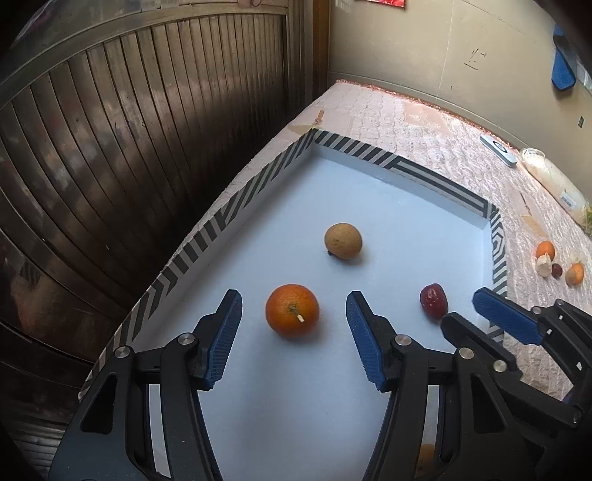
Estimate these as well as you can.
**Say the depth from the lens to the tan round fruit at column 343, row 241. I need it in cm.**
About 15.8 centimetres from the camera.

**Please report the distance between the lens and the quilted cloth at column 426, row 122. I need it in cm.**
It's 34.7 centimetres away.

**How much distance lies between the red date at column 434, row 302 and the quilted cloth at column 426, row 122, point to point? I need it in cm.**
approx 38.4 centimetres

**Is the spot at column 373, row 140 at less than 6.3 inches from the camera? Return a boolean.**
false

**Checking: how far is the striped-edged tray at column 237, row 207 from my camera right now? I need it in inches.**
Close to 6.9 inches.

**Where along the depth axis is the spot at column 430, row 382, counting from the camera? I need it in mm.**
Its depth is about 62 millimetres.

